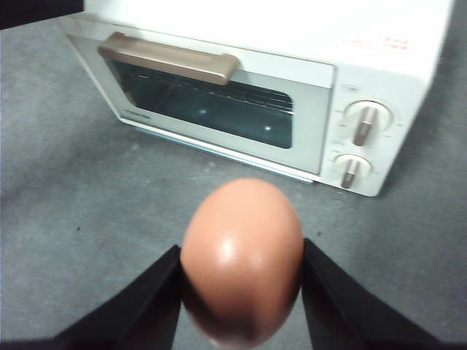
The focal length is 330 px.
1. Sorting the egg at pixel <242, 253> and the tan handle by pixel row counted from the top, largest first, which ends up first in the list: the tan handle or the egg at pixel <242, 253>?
the egg
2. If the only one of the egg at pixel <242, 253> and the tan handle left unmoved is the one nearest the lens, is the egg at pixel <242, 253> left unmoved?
yes
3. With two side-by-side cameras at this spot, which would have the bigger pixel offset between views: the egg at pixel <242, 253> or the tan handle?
the egg
